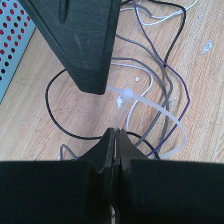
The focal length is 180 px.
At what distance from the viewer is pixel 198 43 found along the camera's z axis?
20.6 cm

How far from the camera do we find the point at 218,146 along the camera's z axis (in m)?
0.161

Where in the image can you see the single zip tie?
[126, 92]

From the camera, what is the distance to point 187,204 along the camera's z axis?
0.030m

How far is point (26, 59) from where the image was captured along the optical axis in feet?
1.165

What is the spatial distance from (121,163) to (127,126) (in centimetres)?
13.2

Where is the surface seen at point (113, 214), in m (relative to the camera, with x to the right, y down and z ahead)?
(0.001, 0.101, 0.178)

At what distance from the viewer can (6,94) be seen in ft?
1.123

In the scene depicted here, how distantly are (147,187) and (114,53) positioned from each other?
0.246m

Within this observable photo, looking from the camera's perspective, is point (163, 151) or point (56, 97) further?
point (56, 97)

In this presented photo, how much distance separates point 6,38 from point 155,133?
12.38 inches

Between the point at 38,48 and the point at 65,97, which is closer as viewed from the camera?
the point at 65,97

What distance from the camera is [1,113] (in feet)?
1.078

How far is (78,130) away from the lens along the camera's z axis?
238 millimetres

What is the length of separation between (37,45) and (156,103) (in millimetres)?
276

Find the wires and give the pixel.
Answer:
(165, 66)

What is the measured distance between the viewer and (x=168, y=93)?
201 millimetres

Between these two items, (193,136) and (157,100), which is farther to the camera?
(157,100)

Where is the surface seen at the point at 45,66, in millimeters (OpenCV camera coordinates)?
(-116, -79, 320)
